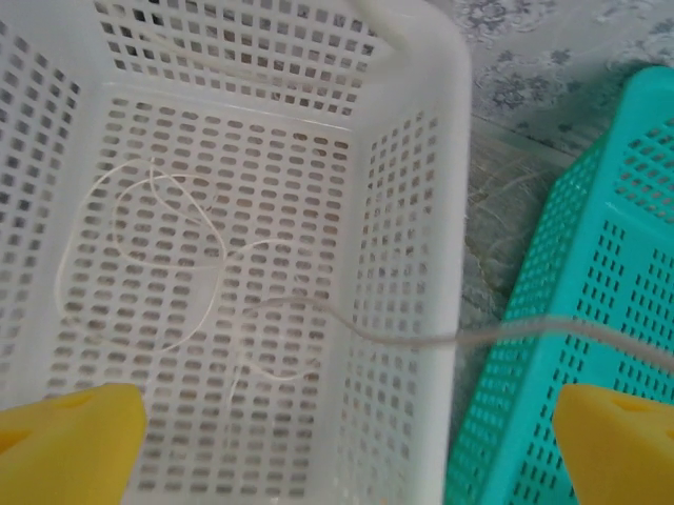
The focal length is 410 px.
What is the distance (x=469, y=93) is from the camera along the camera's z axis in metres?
0.228

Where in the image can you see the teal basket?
(590,264)

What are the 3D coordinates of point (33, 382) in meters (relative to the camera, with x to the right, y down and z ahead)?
(-0.188, 0.079, 0.249)

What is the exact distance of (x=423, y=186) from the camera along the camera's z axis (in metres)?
0.231

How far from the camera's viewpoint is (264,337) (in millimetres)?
283

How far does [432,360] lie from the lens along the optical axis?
0.201 m

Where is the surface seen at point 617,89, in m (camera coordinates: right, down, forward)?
(0.194, -0.115, 0.287)

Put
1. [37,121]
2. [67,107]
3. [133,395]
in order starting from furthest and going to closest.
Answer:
[67,107], [37,121], [133,395]

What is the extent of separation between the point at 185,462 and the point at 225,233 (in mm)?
151

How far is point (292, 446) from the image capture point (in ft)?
0.908

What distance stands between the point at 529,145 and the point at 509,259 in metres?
0.115

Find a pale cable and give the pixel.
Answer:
[159, 237]

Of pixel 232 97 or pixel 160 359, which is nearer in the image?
pixel 160 359

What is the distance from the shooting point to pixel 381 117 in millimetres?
278

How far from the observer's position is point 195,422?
26.7cm

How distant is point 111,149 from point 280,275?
143 mm

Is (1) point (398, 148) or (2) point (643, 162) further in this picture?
(2) point (643, 162)

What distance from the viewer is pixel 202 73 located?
0.277 metres
